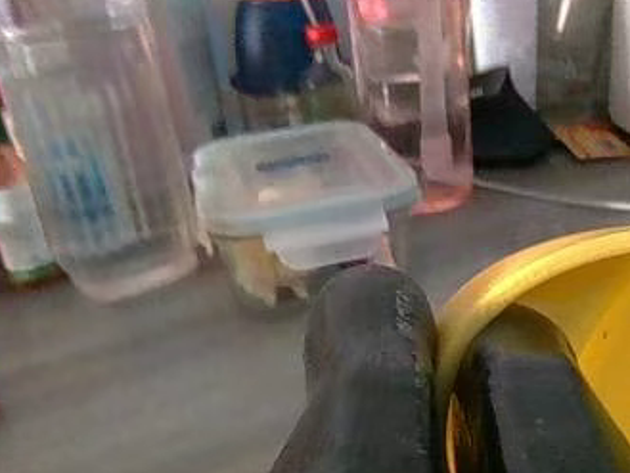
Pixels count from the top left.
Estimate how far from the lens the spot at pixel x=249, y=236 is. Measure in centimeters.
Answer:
I'd say 36.2 cm.
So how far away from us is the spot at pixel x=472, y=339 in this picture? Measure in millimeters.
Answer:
Around 86 mm.
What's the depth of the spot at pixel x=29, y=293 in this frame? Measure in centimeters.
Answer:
That's 44.7 cm.
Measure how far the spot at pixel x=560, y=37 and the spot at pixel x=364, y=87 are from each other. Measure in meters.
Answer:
The distance is about 0.212 m.
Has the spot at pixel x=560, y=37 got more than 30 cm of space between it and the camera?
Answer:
Yes
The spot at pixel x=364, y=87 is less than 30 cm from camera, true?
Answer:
No
